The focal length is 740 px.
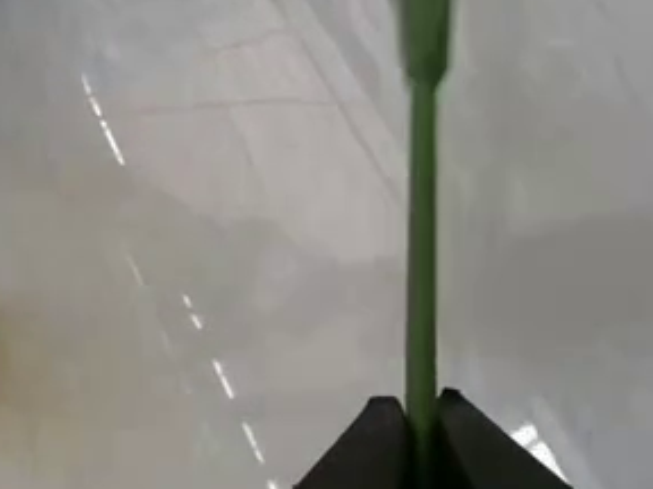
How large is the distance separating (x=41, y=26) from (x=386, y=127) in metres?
0.14

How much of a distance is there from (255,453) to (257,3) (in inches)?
6.21

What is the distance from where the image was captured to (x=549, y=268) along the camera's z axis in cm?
21.9

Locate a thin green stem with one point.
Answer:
(413,184)

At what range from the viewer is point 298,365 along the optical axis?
222mm

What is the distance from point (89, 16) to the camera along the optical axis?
0.28 m

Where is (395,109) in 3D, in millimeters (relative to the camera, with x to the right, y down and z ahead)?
(23, -44, 245)

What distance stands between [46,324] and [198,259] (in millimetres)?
55

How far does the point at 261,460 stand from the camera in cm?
21.5

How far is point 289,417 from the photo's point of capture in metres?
0.22

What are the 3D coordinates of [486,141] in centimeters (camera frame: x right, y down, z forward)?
(5.1, -3.2, 23.6)

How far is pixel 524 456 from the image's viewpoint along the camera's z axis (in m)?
0.08

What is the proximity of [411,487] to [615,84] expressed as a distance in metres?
0.19

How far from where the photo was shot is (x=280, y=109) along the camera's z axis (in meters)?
0.25

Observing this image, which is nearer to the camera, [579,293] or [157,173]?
[579,293]

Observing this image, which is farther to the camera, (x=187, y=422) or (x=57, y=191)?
(x=57, y=191)

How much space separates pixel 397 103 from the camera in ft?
0.81
